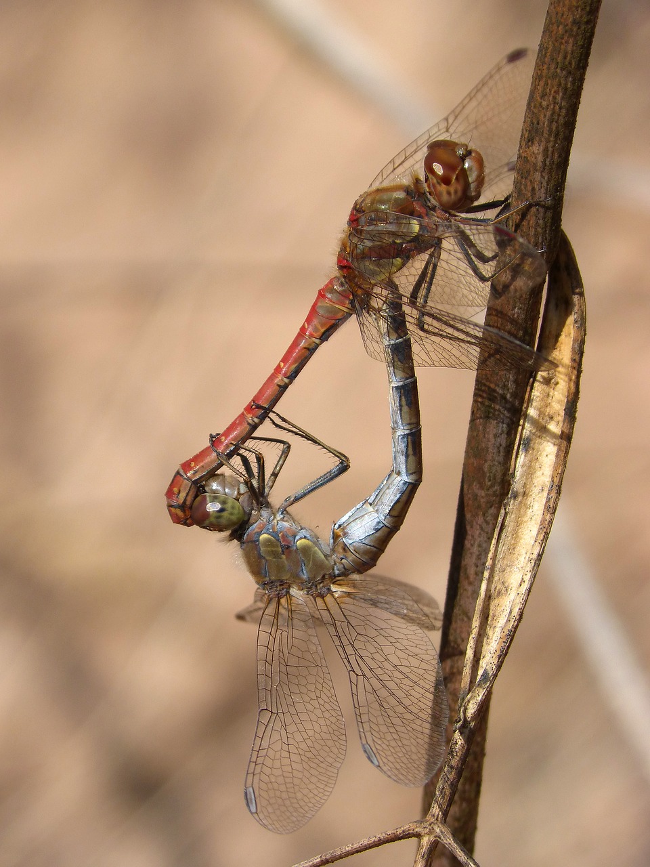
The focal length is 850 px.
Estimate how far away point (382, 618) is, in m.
0.085
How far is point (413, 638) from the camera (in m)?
0.082
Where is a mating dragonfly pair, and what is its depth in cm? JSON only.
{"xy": [313, 578], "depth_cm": 8.5}
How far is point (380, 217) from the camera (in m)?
0.079
